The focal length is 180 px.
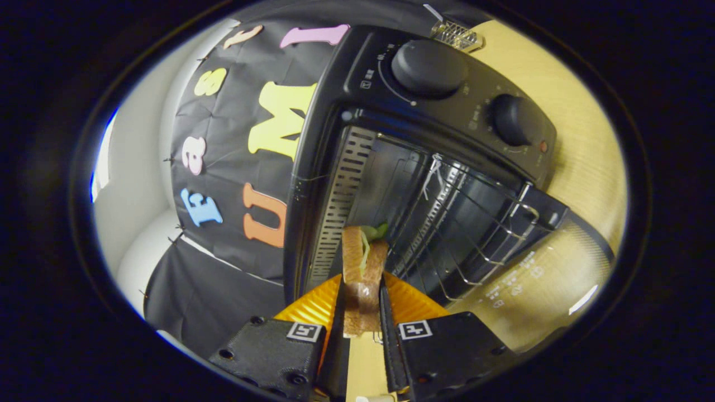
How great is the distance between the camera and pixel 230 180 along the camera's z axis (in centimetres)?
65.1

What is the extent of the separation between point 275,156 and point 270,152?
2.7 centimetres

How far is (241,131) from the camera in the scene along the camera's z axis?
0.56 m

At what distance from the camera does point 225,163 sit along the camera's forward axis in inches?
24.59

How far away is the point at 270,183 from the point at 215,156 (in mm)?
371

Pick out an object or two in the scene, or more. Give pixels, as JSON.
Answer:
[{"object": "black toaster oven", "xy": [357, 95]}, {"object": "wire rack", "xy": [475, 218]}, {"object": "light wooden table", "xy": [581, 134]}]

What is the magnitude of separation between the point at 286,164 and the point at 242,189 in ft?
0.87

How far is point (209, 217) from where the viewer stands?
2.463 feet

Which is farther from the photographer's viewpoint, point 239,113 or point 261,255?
point 261,255

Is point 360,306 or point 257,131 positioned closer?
point 360,306

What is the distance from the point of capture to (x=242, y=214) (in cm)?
70.8

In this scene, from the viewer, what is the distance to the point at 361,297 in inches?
4.38

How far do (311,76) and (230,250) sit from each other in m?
1.01

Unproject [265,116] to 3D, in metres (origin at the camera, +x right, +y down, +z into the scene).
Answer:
(-0.355, -0.390, 0.525)

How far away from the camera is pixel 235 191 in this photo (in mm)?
669

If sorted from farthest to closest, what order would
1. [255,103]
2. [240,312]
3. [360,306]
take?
1. [240,312]
2. [255,103]
3. [360,306]

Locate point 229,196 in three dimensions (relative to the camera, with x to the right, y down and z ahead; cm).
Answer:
(-60.8, -6.4, 68.4)

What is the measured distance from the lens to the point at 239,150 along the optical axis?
1.950 feet
